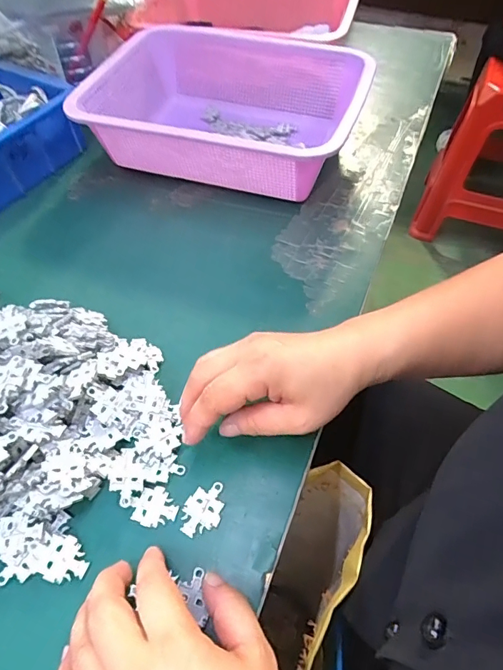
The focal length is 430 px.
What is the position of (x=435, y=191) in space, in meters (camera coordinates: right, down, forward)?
(0.597, -0.467, 1.383)

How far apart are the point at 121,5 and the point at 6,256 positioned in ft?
1.114

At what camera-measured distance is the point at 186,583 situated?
0.261 m

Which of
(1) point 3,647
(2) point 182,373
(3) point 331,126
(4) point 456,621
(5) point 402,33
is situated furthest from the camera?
(5) point 402,33

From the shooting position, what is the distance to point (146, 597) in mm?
224

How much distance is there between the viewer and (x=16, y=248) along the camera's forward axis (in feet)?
1.473

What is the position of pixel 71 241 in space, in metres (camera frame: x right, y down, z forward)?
(-0.189, -0.098, 0.447)

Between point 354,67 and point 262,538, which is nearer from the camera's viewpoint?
point 262,538

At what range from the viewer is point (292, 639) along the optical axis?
64.6cm

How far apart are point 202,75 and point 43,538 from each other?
54.8 centimetres

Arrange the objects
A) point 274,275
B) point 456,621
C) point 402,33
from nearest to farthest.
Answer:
point 456,621, point 274,275, point 402,33

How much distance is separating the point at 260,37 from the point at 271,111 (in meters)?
0.082

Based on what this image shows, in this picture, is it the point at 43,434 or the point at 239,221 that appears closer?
the point at 43,434

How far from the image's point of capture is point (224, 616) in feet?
0.765

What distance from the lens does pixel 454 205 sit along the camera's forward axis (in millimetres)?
1351

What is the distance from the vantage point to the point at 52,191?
50.1cm

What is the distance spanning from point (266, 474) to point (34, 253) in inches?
12.94

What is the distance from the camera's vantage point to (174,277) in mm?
415

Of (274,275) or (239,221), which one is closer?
(274,275)

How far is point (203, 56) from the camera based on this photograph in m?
0.540

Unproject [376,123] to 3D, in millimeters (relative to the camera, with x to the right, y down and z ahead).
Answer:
(163, -275, 555)

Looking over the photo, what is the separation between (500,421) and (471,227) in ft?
4.495

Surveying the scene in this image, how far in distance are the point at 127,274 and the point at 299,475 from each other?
0.252 m
